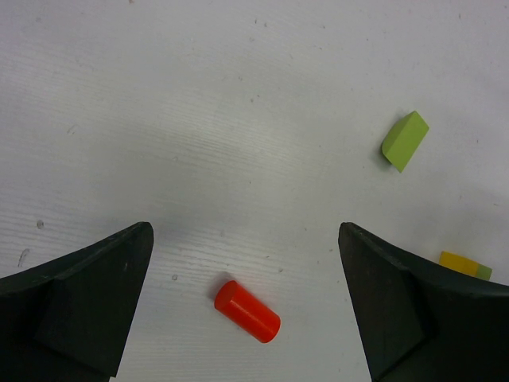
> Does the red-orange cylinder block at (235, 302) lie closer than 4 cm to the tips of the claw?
no
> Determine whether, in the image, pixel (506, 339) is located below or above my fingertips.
below
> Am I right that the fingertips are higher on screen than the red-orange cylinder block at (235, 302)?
yes
